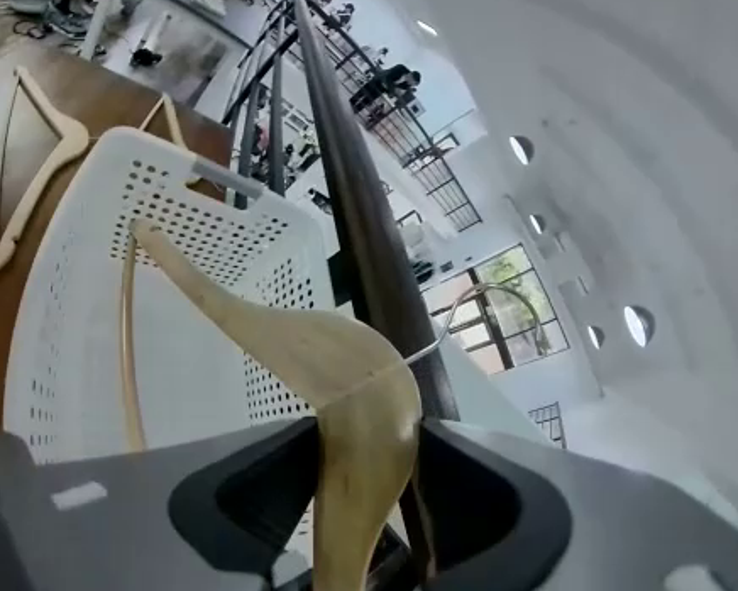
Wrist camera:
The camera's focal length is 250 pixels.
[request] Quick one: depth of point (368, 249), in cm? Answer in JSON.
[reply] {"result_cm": 31.2}
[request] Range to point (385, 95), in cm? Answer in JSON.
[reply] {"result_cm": 403.9}
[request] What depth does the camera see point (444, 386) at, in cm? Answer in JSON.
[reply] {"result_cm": 25.3}
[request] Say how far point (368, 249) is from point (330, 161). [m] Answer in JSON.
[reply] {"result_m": 0.189}
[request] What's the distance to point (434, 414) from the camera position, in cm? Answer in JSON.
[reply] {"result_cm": 23.5}
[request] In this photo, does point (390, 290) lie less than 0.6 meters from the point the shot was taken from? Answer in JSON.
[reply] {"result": true}
